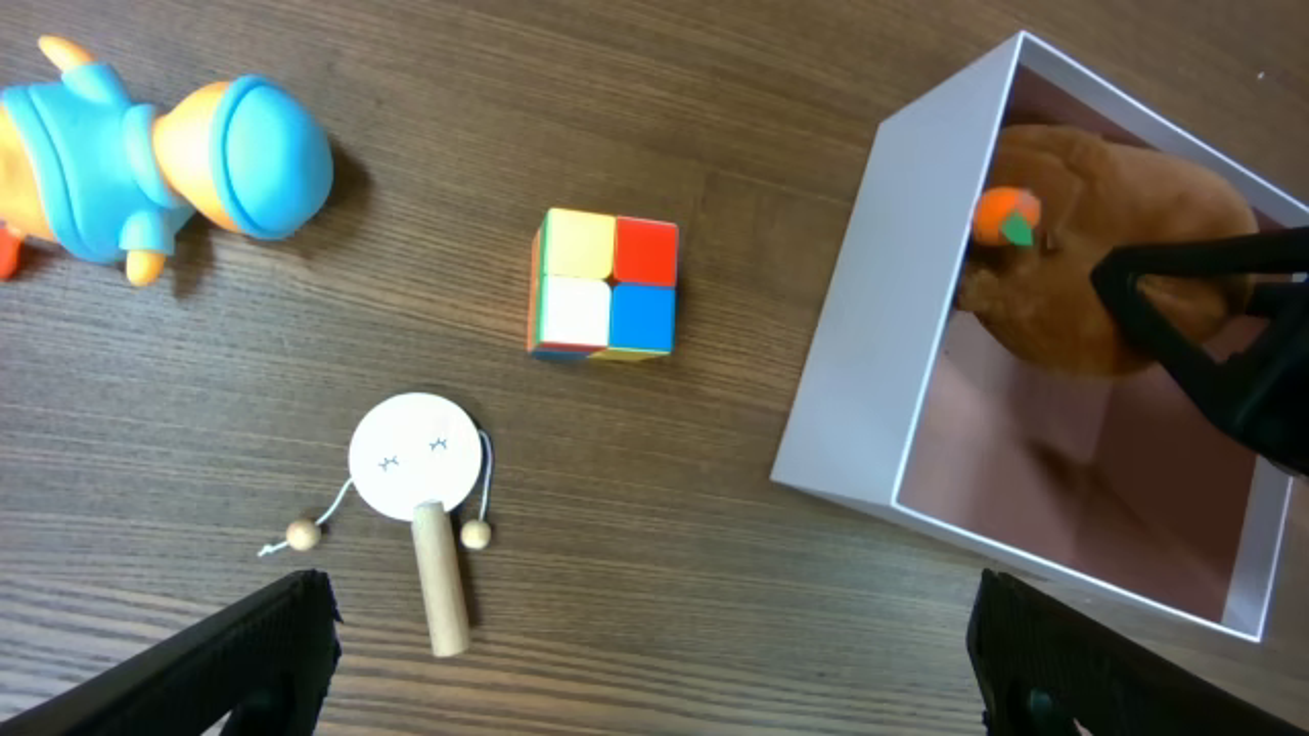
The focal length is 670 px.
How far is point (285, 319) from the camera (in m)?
0.259
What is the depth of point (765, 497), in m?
0.313
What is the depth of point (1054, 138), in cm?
25.0
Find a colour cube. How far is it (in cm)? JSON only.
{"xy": [602, 256], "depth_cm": 24.5}
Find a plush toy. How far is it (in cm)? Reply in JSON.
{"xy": [1125, 195], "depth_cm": 23.3}
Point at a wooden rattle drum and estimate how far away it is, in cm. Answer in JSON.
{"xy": [416, 442], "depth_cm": 26.1}
